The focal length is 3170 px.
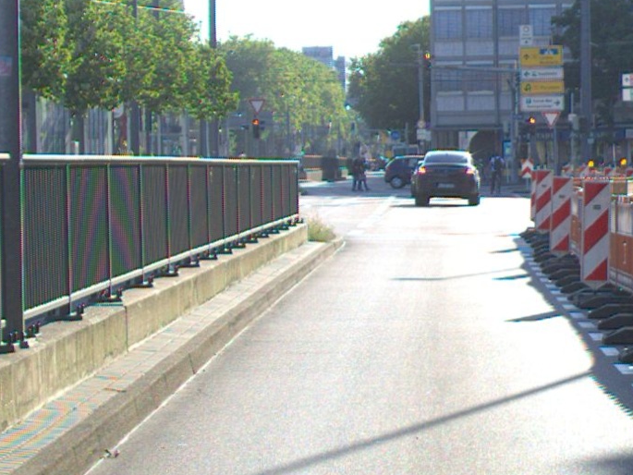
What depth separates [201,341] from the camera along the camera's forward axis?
74.8ft

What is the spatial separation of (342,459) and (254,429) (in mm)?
1740

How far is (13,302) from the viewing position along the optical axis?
16303 mm

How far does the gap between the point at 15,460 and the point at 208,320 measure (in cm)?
1112

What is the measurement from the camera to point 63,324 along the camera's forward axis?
1808 cm

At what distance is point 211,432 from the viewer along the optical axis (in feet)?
56.3

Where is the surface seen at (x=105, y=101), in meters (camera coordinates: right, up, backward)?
(-5.07, 3.25, -76.54)

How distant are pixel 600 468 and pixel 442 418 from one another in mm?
2946

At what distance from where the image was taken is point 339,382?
67.9 ft

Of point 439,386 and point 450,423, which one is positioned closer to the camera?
point 450,423

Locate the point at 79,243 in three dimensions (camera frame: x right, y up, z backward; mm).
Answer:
(-1427, -34, -19111)

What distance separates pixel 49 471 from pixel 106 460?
1430 millimetres

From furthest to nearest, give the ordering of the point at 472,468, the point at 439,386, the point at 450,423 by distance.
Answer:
the point at 439,386 > the point at 450,423 > the point at 472,468

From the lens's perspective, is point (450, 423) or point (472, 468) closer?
point (472, 468)

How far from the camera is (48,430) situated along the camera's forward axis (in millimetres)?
15471

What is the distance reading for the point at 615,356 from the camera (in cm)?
2353

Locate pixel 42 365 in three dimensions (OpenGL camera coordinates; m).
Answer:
(-1.37, -0.64, -15.93)

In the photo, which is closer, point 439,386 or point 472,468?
point 472,468

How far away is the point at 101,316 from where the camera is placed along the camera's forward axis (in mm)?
19547

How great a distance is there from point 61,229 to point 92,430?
2802 millimetres

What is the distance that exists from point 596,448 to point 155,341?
6175 mm

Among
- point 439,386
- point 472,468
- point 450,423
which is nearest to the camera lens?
point 472,468

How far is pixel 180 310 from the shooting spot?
2360cm
